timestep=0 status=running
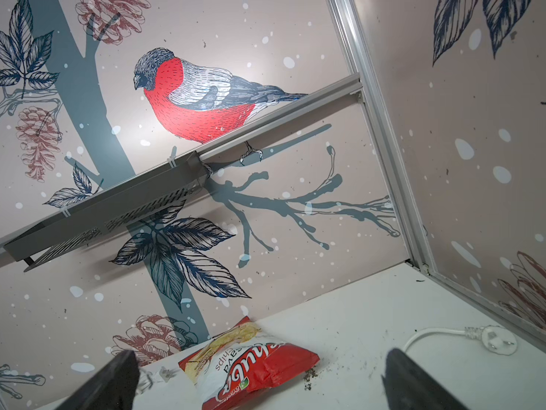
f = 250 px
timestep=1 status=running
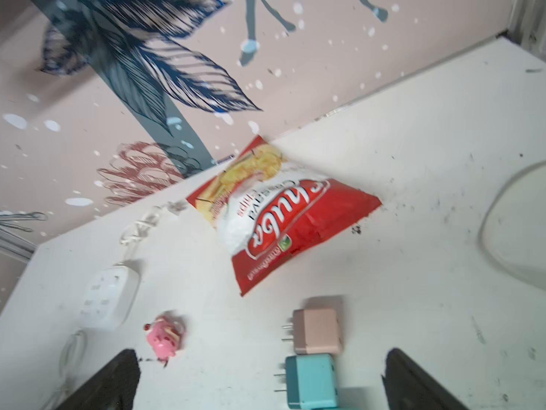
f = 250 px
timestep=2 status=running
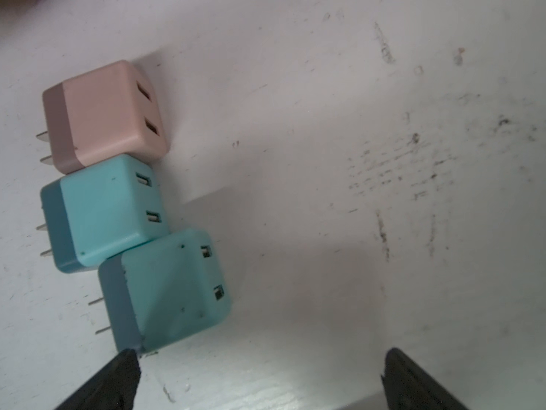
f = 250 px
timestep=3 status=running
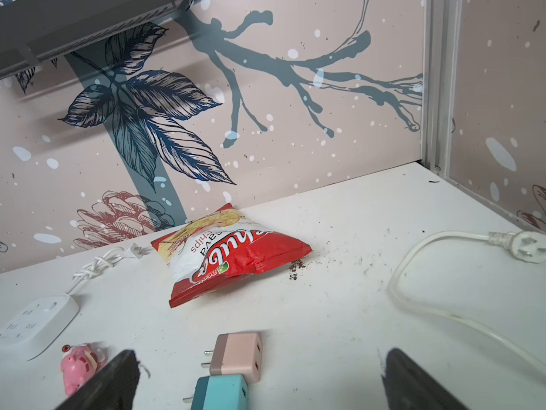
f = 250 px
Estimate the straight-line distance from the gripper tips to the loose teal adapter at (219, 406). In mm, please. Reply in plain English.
160 mm, roughly.
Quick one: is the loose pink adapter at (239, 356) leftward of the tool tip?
Yes
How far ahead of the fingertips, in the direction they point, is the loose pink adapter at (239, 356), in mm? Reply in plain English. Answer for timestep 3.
About 102 mm.
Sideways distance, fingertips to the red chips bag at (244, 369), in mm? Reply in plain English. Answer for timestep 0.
Best guess: 22 mm left.
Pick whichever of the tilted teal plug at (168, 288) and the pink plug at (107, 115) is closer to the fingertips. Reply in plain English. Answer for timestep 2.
The nearer one: the tilted teal plug.
